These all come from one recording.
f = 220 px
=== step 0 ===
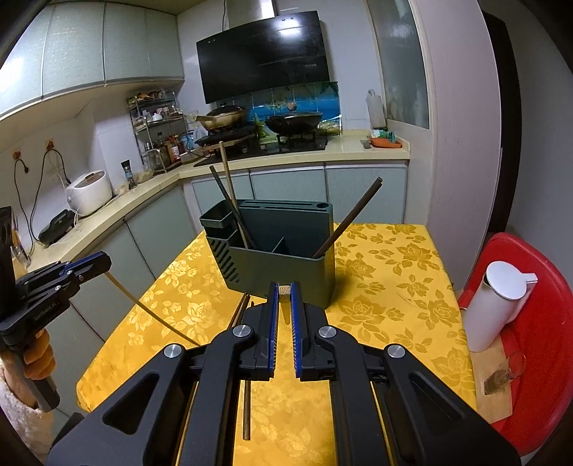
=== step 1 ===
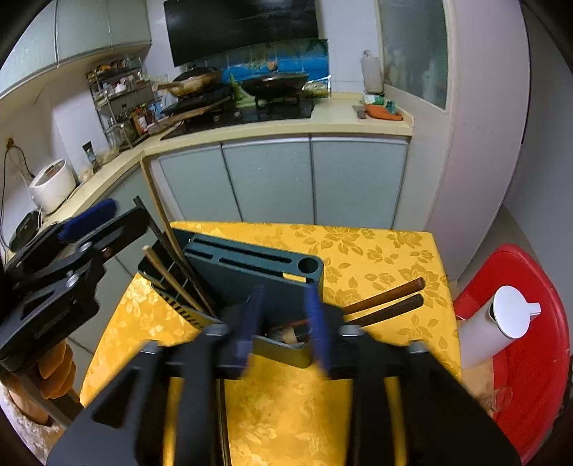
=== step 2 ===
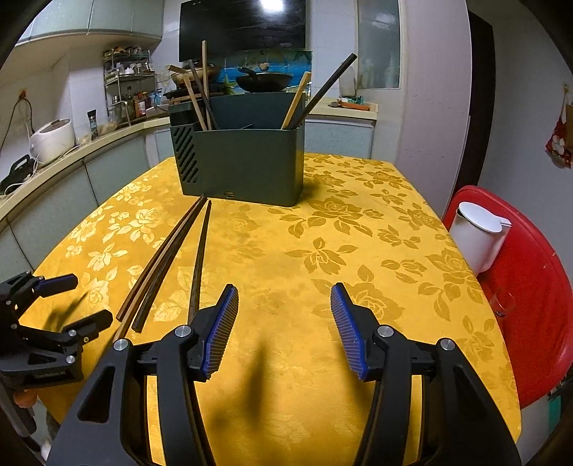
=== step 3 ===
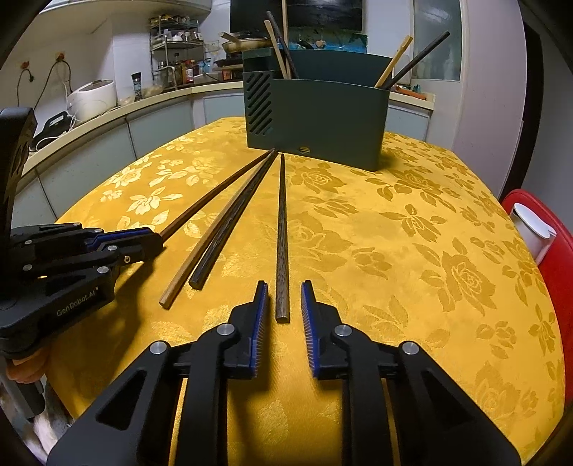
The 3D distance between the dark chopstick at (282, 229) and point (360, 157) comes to 172 mm.
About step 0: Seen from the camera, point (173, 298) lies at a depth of 425 mm.
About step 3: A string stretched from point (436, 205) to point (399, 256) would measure 119 mm.
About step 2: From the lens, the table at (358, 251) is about 243 mm away.
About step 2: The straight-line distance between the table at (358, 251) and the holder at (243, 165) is 194 mm.
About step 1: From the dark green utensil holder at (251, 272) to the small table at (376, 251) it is 293 mm.
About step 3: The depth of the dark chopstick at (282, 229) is 175 mm.
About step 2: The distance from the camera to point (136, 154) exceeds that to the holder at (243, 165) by 630 mm.
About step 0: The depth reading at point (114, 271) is 720 mm.
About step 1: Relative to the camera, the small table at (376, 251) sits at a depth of 406 mm.
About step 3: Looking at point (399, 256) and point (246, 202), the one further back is point (246, 202).
